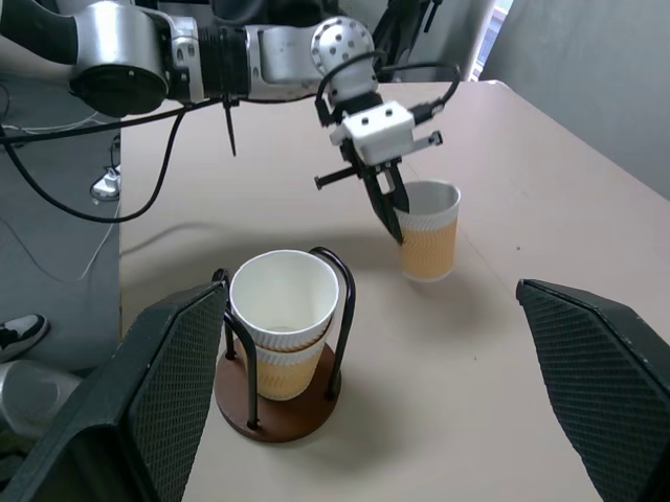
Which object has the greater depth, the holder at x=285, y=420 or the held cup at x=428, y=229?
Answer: The held cup
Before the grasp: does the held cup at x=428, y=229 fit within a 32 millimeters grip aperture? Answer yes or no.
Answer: No
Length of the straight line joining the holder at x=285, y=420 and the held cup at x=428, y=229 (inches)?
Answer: 8.1 inches
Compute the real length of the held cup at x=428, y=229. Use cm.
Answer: 9.9 centimeters
